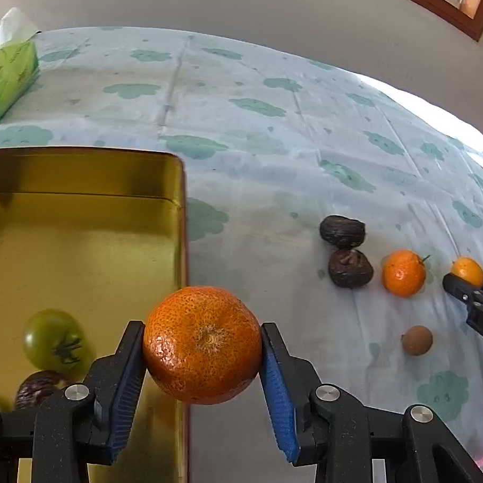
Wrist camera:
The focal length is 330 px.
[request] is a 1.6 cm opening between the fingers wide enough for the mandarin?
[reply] No
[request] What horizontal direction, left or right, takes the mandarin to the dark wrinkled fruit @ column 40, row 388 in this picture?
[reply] Left
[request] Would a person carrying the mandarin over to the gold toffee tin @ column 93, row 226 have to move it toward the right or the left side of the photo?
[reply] Left
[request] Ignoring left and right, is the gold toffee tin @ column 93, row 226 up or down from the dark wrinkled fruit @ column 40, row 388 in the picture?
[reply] Up
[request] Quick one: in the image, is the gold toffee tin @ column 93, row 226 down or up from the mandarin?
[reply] Up
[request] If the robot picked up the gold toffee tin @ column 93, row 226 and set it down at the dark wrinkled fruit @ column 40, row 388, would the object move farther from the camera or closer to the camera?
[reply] Closer
